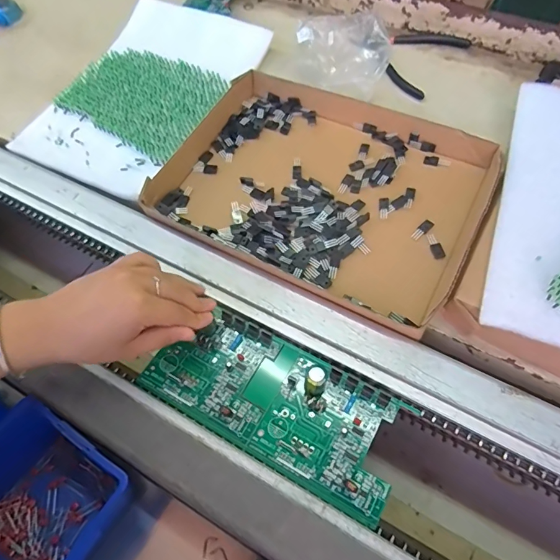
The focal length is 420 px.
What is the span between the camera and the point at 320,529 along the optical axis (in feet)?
0.962

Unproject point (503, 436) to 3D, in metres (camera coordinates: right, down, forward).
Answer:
(0.171, 0.120, 0.324)

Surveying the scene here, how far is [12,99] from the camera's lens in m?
0.610

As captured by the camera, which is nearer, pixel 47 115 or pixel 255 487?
pixel 255 487

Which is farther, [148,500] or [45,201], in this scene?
[45,201]

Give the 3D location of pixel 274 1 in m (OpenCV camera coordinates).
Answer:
(-0.008, -0.427, 0.649)

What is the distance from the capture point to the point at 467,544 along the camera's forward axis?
384 millimetres

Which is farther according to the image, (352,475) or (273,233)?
(273,233)

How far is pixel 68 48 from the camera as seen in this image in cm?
64.8

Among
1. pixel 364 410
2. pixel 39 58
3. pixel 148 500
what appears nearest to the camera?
pixel 364 410

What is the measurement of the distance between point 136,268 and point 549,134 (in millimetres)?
419

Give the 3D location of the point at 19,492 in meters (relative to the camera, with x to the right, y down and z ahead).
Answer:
(-0.222, 0.181, 0.361)

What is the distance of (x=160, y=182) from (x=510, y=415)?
0.397 metres

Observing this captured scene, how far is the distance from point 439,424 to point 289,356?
0.441 feet

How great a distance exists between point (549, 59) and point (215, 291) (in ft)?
1.645

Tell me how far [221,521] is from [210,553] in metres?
0.066

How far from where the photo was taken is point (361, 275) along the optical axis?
16.11 inches

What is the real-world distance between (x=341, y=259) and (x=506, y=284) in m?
0.147

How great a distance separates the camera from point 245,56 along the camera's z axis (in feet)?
1.900

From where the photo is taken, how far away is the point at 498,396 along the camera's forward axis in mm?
337

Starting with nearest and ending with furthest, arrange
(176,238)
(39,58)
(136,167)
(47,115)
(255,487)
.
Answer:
(255,487)
(176,238)
(136,167)
(47,115)
(39,58)

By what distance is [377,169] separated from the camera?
1.519 feet

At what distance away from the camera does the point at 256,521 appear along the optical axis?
0.976 feet
